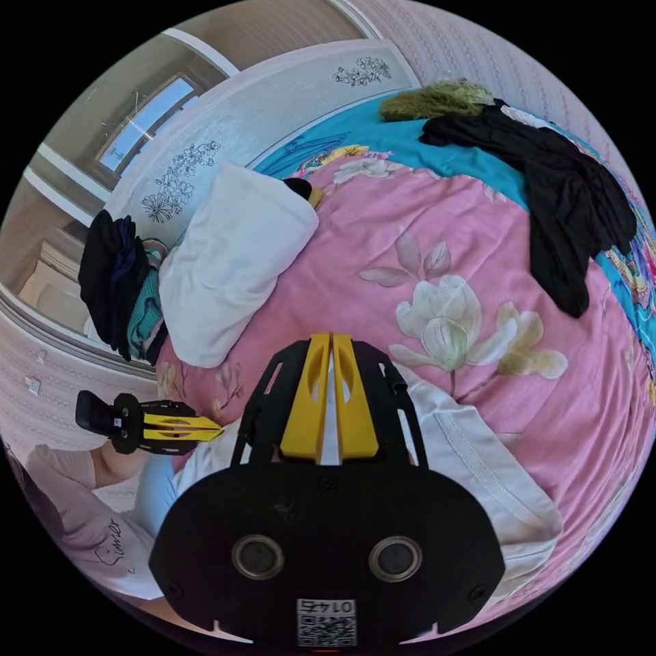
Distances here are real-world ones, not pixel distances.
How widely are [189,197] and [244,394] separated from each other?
88.9cm

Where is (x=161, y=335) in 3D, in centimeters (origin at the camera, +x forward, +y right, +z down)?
(47.0, -52.2, 0.4)

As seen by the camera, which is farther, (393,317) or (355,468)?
(393,317)

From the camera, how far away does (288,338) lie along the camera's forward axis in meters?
0.240

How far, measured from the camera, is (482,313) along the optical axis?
144 mm

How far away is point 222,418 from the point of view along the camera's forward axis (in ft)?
0.819

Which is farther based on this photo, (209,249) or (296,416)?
(209,249)

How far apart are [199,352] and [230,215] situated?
0.662 ft

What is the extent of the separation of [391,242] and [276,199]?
0.481 ft

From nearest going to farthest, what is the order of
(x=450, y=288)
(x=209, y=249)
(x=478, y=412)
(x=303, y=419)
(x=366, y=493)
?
1. (x=366, y=493)
2. (x=303, y=419)
3. (x=478, y=412)
4. (x=450, y=288)
5. (x=209, y=249)

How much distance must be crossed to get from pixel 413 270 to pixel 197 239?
0.308 m

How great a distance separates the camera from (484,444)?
110mm

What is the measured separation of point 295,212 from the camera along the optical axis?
202 millimetres

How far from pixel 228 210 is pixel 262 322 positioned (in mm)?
165

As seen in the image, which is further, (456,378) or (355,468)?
(456,378)

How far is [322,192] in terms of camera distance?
31.2cm

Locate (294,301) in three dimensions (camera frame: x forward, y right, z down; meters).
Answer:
(0.252, -0.044, -0.043)

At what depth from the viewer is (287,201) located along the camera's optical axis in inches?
7.50

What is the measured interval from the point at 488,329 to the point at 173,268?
0.486m

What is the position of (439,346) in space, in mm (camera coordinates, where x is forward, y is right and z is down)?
(159, 103, 11)

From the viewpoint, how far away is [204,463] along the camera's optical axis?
226 millimetres

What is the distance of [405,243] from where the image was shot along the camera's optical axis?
199 mm

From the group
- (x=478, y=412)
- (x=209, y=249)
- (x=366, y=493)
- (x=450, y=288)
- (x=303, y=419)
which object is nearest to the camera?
(x=366, y=493)
